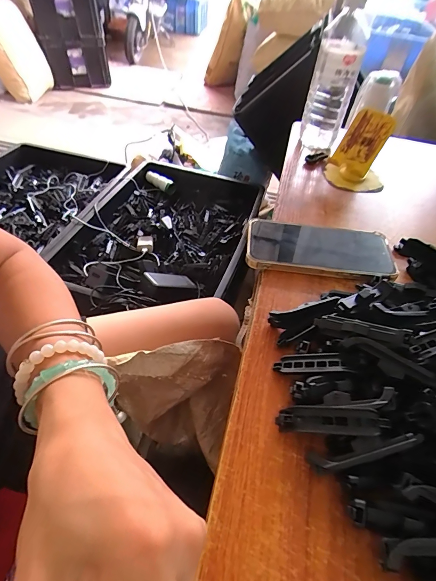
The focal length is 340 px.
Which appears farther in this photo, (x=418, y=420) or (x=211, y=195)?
(x=211, y=195)

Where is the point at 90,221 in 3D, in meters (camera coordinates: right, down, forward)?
(-0.331, -0.180, 0.887)

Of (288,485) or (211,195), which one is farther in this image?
(211,195)

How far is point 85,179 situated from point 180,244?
44.2cm

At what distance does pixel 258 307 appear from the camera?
345mm

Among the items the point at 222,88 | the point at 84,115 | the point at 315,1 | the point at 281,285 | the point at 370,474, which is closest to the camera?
the point at 370,474

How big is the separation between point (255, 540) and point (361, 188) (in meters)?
0.50

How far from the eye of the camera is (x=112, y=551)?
0.12 meters

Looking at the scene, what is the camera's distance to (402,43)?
5.292 feet

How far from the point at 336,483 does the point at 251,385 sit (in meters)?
0.09

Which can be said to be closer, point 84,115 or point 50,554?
point 50,554

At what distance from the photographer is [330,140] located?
2.003ft

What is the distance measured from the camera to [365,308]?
31.2 centimetres

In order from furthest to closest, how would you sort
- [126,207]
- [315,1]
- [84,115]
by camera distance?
1. [84,115]
2. [315,1]
3. [126,207]

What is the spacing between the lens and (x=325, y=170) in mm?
557

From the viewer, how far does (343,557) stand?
0.691ft

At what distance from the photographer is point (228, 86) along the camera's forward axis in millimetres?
2524

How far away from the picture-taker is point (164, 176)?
110.1 cm

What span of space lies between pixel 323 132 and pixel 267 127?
0.33 meters

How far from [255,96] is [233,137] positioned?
0.670ft

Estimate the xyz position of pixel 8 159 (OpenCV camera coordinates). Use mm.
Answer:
(-686, -428, 1116)

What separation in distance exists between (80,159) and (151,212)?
345 mm

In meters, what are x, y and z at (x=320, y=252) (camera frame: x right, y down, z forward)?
(0.128, -0.047, 0.428)
